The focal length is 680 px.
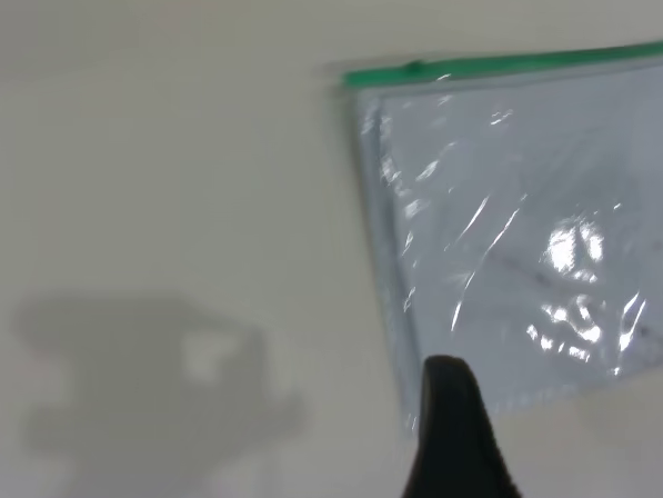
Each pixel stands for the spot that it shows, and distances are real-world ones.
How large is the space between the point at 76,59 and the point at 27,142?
6.2 centimetres

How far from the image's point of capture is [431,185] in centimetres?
47.3

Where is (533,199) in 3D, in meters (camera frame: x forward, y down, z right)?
(0.489, -0.035, 0.144)

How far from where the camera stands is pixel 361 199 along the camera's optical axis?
461 mm

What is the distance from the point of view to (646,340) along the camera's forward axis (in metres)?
0.50

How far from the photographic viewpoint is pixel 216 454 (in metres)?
0.41

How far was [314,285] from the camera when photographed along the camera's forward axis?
444 millimetres

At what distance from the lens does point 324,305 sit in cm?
44.3

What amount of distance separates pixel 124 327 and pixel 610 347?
1.093 feet

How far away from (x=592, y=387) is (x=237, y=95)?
0.32 meters

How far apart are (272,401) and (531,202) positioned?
0.23m

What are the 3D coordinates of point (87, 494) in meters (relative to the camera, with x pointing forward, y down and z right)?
(0.390, 0.139, -0.139)

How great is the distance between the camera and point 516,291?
475mm

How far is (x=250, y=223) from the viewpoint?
0.44 meters

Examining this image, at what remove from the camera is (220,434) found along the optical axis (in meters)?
0.41

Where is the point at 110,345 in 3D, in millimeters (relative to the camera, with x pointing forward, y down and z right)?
(406, 57, -131)

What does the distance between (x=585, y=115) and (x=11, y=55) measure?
1.306ft

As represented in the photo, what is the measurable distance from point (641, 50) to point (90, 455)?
0.49 meters
